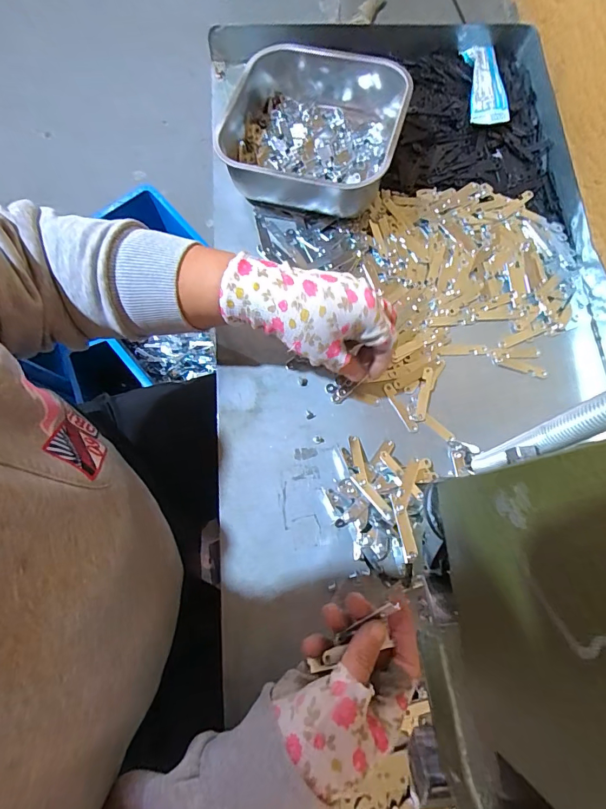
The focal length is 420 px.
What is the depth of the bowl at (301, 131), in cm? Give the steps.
Endpoints: (225, 113), (397, 144)
Actual span ~ 19.0 cm
Span in pixels = sqrt((397 - 225)**2 + (144 - 113)**2) = 175 px
Distance from the camera = focal length * actual span / span in pixels = 420 * 19.0 / 175 = 45.6 cm
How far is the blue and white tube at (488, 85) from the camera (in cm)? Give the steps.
Endpoints: (481, 45), (490, 125)
Actual span ~ 9.7 cm
Span in pixels = sqrt((490 - 481)**2 + (125 - 45)**2) = 81 px
Distance from the camera = focal length * actual span / span in pixels = 420 * 9.7 / 81 = 50.3 cm
